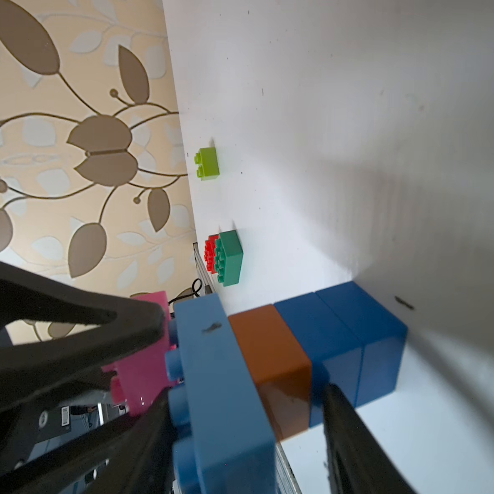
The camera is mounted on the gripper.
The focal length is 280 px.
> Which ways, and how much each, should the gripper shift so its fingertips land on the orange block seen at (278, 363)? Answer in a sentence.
Expressed in the hand's own frame, the displacement to the orange block seen at (278, 363) is 0.009 metres to the right, 0.022 metres up and 0.003 metres back.
